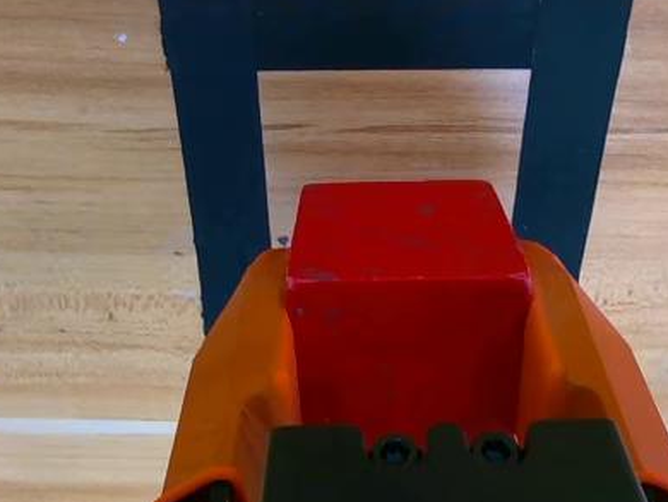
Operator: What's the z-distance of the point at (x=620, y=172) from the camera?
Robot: 0.161 metres
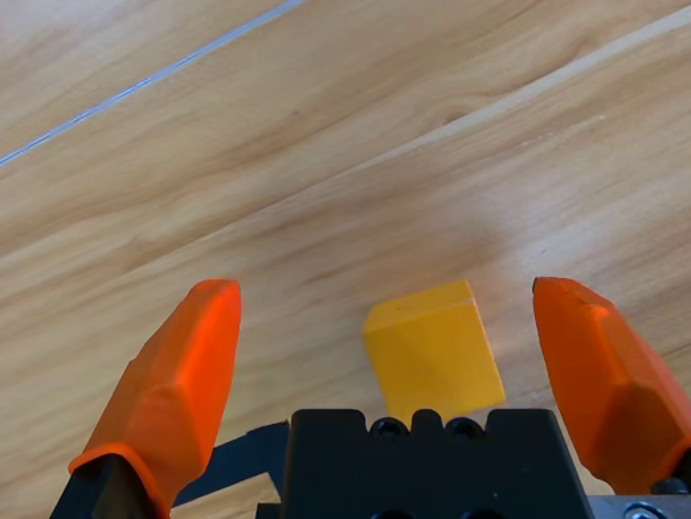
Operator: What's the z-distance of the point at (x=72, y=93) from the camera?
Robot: 0.217 metres
